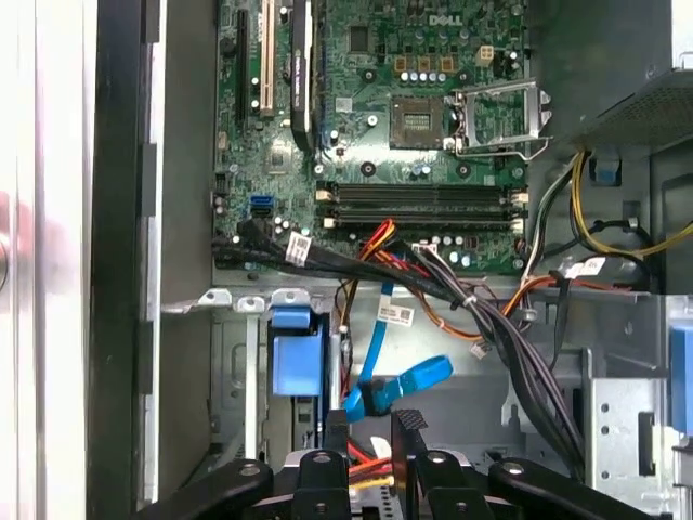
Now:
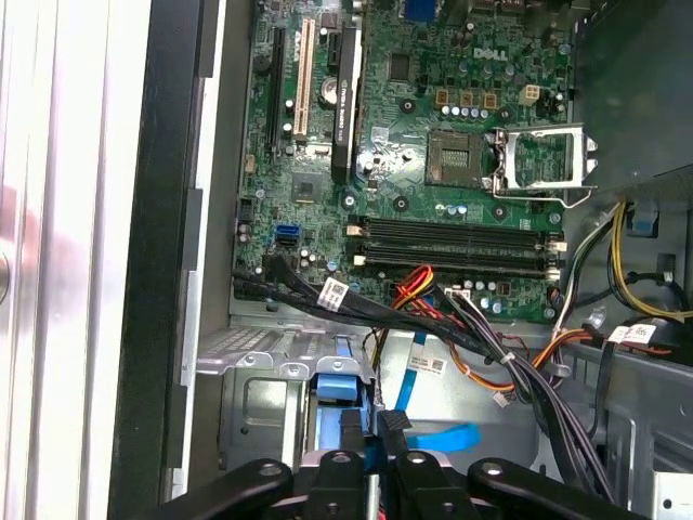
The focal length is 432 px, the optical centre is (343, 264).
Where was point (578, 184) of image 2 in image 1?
[535, 136]
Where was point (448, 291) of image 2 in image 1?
[416, 247]
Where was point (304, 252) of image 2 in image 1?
[278, 220]
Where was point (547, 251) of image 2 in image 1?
[511, 204]
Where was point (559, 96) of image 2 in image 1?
[512, 55]
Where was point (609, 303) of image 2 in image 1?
[576, 252]
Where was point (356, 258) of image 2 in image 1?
[326, 220]
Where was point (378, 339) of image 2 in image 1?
[347, 292]
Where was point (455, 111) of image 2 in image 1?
[413, 76]
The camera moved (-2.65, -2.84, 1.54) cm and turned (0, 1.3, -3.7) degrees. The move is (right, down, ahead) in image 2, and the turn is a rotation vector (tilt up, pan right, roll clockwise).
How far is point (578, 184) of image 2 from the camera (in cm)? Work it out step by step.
Match in image 1: (535, 136)
Lens distortion: small
Without the rotation = (535, 136) rotated by (0, -1.3, 3.7) degrees = (531, 149)
Parallax in x = 531 − 578 = -47 px
Pixels from centre = 531 − 343 = 188 px
Depth = (focal length × move right − pixels from centre × move ahead) / parallax = (432 × (-2.65) − 188 × 1.54) / (-47) = (-1144.8 − 289.52) / (-47) = -1434.32 / (-47) = 30.5 cm
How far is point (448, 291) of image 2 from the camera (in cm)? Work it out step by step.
Match in image 1: (416, 247)
Lens distortion: small
Without the rotation = (416, 247) rotated by (0, -1.3, 3.7) degrees = (407, 251)
Parallax in x = 407 − 448 = -41 px
Pixels from centre = 407 − 343 = 64 px
Depth = (focal length × move right − pixels from centre × move ahead) / parallax = (432 × (-2.65) − 64 × 1.54) / (-41) = (-1144.8 − 98.56) / (-41) = -1243.36 / (-41) = 30.3 cm
